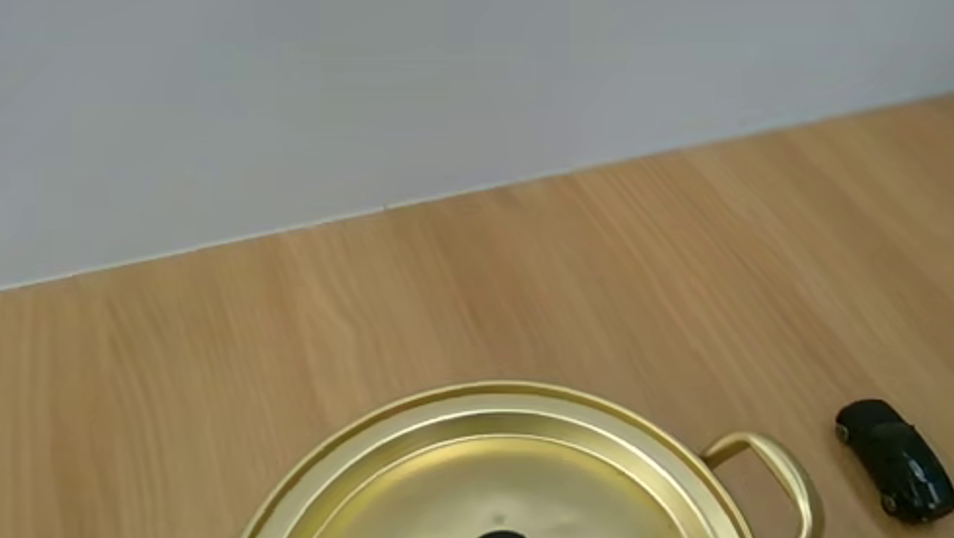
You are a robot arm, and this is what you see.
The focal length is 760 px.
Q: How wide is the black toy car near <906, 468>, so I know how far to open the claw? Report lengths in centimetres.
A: 2.9 cm
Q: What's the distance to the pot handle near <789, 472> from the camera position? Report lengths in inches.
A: 9.7 in
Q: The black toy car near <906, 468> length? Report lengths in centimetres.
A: 6.4 cm
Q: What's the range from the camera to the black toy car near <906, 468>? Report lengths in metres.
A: 0.339 m
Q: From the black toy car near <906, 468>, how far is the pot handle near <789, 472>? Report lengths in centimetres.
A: 12.1 cm
